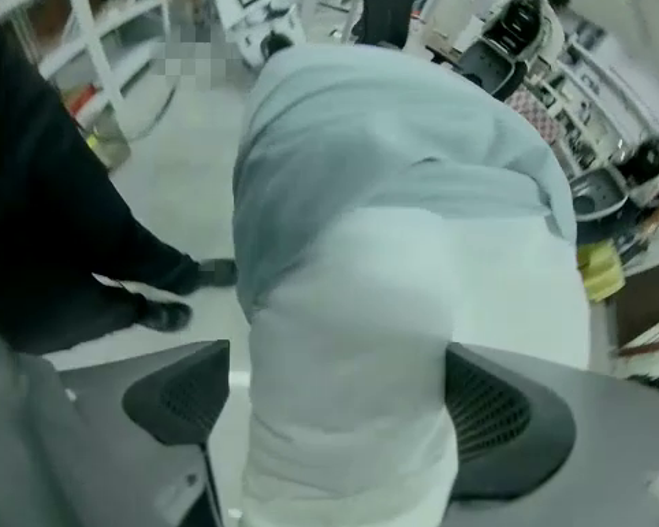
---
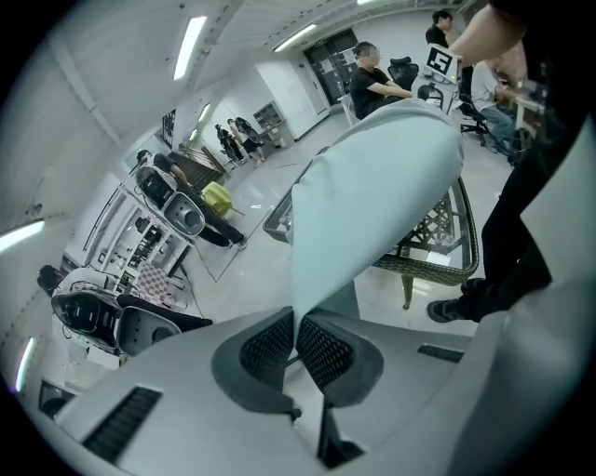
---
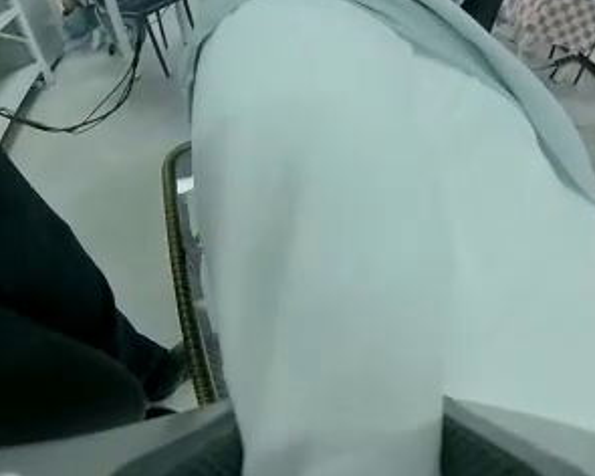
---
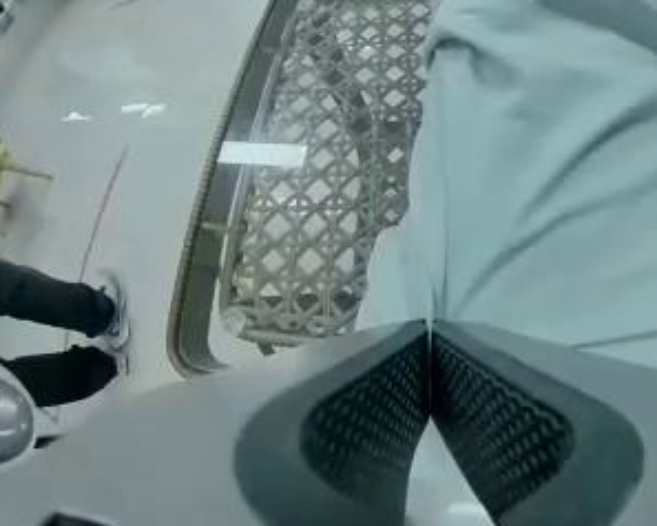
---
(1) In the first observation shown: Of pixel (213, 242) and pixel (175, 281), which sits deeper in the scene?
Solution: Pixel (213, 242).
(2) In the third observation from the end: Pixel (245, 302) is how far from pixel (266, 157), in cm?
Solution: 413.7 cm.
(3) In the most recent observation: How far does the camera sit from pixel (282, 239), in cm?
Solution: 38.9 cm.
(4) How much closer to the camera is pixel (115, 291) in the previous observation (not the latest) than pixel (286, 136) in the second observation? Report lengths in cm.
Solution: 235.2 cm.
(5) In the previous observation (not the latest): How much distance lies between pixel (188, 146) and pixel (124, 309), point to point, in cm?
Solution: 83.3 cm.
